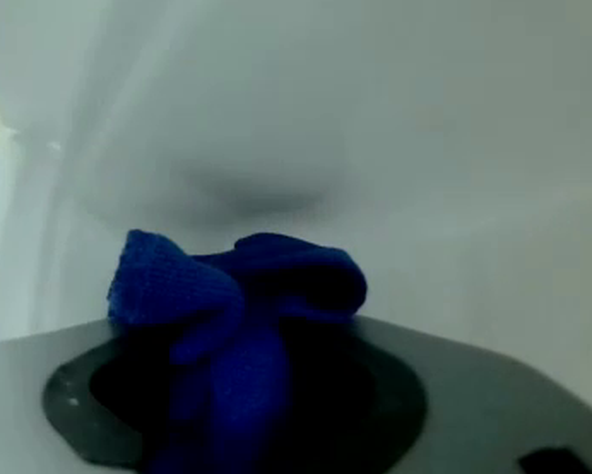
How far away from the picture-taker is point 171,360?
0.082 meters

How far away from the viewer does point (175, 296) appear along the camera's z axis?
0.076m

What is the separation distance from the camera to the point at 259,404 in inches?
3.41

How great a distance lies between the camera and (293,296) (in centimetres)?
10.5

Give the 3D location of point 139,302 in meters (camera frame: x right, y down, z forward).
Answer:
(-0.047, 0.022, 0.071)

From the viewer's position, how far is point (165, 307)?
2.96 inches

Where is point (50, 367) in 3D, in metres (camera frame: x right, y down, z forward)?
(-0.059, 0.038, 0.047)

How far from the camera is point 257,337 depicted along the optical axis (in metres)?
0.096

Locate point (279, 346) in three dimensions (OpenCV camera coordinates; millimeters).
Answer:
(-5, 41, 96)

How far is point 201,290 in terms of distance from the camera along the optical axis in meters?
0.083

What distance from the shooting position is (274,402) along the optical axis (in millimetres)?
89

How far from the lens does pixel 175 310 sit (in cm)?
7.7
